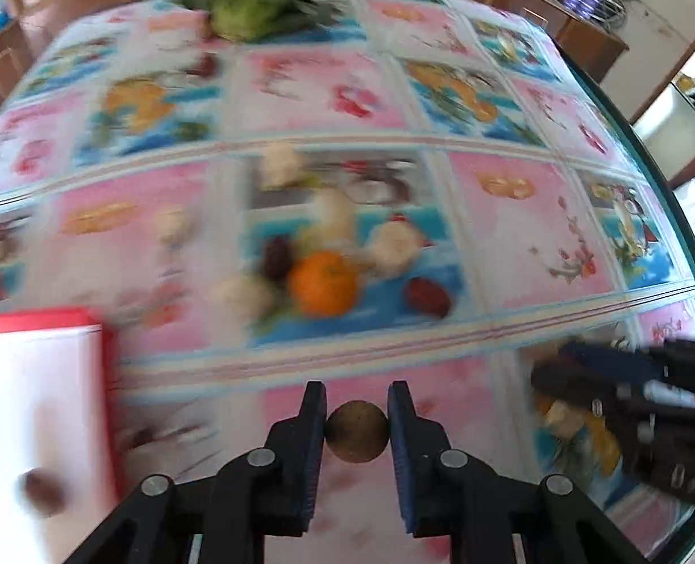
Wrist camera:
**Question:** What's the range from the camera to the spot at (427, 137)? In millimetres, please. Answer in a sentence.
**Answer:** It's roughly 250 mm from the lens.

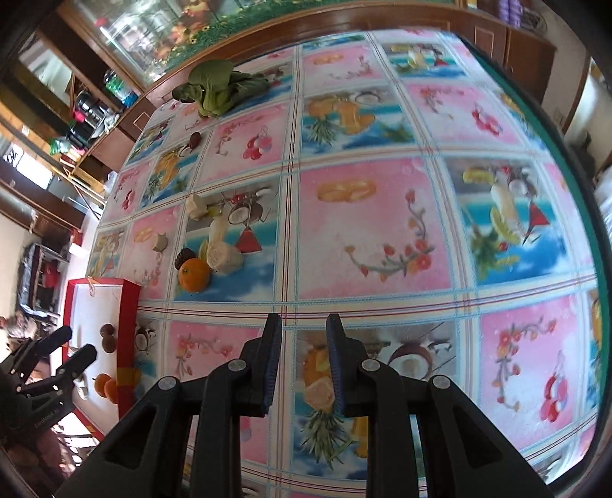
**Question:** What's the range from the camera to the spot at (228, 399)? In millimetres, please. Answer in a sentence.
**Answer:** It's roughly 60 mm from the lens.

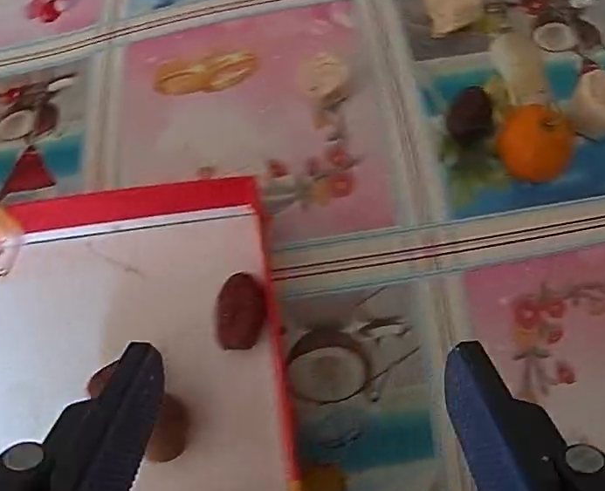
**Question:** What's the range from the camera to the spot at (526, 185)? In millimetres, please. Answer in a sentence.
**Answer:** It's roughly 218 mm from the lens.

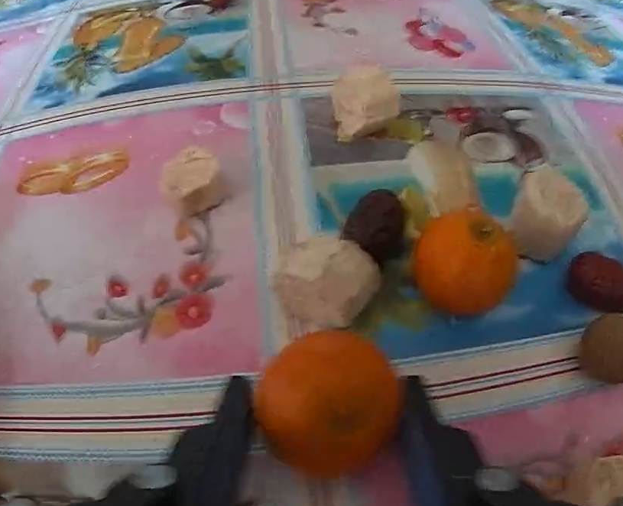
**Question:** What's the range from the camera to the spot at (80, 235)? In millimetres, please. Answer in a sentence.
**Answer:** It's roughly 161 mm from the lens.

